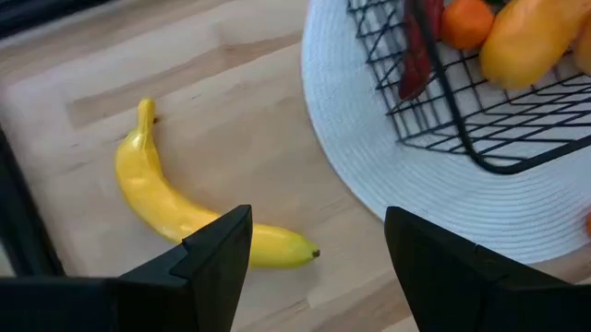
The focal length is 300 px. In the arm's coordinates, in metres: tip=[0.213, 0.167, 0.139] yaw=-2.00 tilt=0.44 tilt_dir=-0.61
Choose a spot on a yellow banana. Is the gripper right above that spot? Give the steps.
Yellow banana: pixel (185, 212)
Spot straight below the gripper: (295, 204)
Error right in the image ≈ -0.087 m
Error up in the image ≈ -0.006 m
Image right, in the arm's axes = (cos(yaw), sin(yaw)) = (cos(-2.00), sin(-2.00)) = (-0.416, -0.909)
Image up, in the arm's axes = (-sin(yaw), cos(yaw)) = (0.909, -0.416)
Move = error right × image right + error up × image up = -0.087 × (-0.416, -0.909) + (-0.006) × (0.909, -0.416) = (0.031, 0.082) m
Goal = tip + move = (0.213, 0.167) + (0.031, 0.082) = (0.244, 0.249) m
Length of the move = √(0.031² + 0.082²) = 0.088 m
Lined up (within 0.02 m)? 0.088 ≥ 0.02, so no
